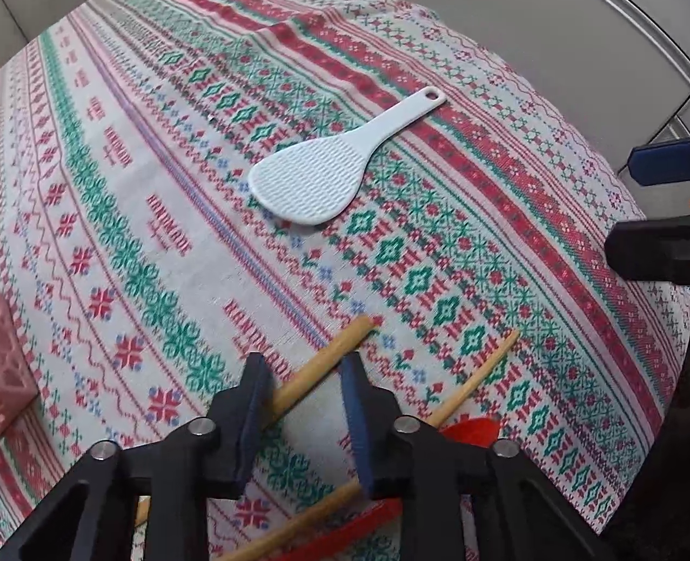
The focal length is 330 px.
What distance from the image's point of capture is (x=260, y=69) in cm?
17.4

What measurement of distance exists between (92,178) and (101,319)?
0.285ft

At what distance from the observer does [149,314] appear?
0.12 m

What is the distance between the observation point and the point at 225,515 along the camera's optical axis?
0.340 feet

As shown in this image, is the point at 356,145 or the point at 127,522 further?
the point at 356,145

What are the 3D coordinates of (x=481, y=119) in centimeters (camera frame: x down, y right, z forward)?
(-9.9, 8.8, 17.7)

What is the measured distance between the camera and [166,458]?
0.06 m

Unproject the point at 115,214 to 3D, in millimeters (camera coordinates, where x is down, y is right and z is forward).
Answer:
(-34, -116, 138)

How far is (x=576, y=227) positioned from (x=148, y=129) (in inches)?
10.21

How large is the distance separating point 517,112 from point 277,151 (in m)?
0.17

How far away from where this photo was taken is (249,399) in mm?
90

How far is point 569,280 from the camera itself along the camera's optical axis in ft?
0.50

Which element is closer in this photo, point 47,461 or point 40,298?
point 47,461

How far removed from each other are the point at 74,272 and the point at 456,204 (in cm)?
19.6

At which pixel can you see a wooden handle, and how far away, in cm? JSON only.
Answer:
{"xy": [324, 362], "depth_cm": 12.5}

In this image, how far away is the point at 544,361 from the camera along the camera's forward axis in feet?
0.45

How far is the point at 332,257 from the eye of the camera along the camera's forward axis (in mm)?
141
